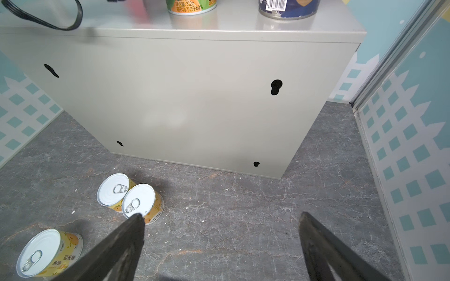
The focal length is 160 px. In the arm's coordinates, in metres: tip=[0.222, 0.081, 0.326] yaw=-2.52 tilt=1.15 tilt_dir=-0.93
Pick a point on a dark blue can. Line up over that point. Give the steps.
Dark blue can: pixel (275, 9)
Going straight down, the gripper lands at: (227, 257)
Offset right in the image ~ 0.068 m
Offset up in the image ~ 0.196 m
Image right, in the arm's axes = (cos(yaw), sin(yaw)) = (cos(-2.52), sin(-2.52)) = (-0.813, -0.582)
Image up, in the arm's axes = (-sin(yaw), cos(yaw)) = (0.582, -0.813)
Move = offset right * image right + offset up * image up = 0.068 * (-0.813, -0.582) + 0.196 * (0.582, -0.813) = (0.059, -0.199) m
Goal = tip + move = (0.222, 0.081) + (0.059, -0.199) = (0.281, -0.118) m
Length of the move = sqrt(0.059**2 + (-0.199)**2) = 0.208 m
Lined up already (within 0.02 m)? 0.208 >= 0.02, so no
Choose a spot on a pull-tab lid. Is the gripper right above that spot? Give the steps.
Pull-tab lid: pixel (138, 202)
Going straight down, the gripper lands at: (227, 257)
Offset right in the image ~ -0.199 m
Offset up in the image ~ 0.095 m
Image right, in the arm's axes = (cos(yaw), sin(yaw)) = (cos(-2.52), sin(-2.52)) = (-0.813, -0.582)
Image up, in the arm's axes = (-sin(yaw), cos(yaw)) = (0.582, -0.813)
Move = offset right * image right + offset up * image up = -0.199 * (-0.813, -0.582) + 0.095 * (0.582, -0.813) = (0.217, 0.039) m
Goal = tip + move = (0.222, 0.081) + (0.217, 0.039) = (0.439, 0.120) m
Length of the move = sqrt(0.217**2 + 0.039**2) = 0.220 m
Lined up (within 0.02 m)? 0.220 >= 0.02, so no
